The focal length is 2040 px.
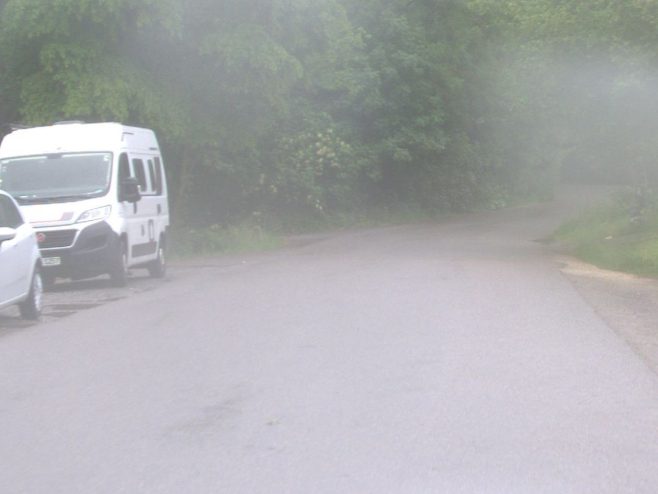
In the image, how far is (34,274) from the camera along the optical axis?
72.1 ft

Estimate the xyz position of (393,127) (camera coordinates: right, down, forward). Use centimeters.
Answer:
(211, -385, 6635)

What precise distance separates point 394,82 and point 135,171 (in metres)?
35.8

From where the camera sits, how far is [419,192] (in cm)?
6901

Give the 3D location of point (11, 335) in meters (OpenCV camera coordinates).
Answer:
(-3.01, 0.83, 19.51)

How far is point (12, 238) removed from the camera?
20830 millimetres

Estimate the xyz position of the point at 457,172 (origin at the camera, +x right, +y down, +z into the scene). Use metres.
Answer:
(4.34, -2.49, 68.74)

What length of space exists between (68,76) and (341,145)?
18287 mm

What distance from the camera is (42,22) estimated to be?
45.8 metres

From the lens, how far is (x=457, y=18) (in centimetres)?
7265

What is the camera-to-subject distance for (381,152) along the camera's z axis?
64491 millimetres

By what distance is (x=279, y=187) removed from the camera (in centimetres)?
6442

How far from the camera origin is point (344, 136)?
6406 cm

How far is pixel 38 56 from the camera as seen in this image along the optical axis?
4780 cm
